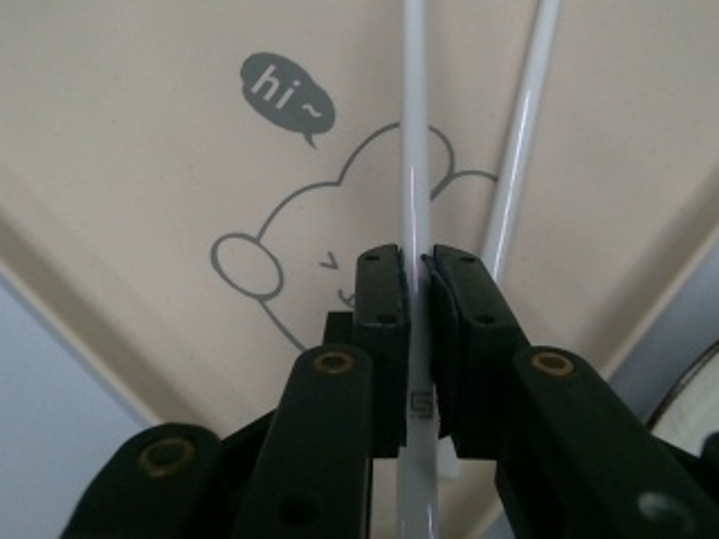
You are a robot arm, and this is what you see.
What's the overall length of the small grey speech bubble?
32 mm.
